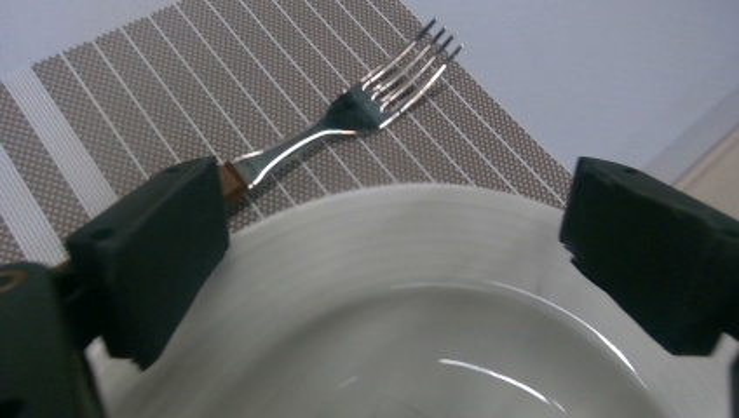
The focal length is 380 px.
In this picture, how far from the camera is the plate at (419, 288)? Around 113 millimetres
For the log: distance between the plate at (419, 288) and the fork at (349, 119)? Around 80 millimetres
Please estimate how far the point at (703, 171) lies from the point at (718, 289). Around 146 millimetres
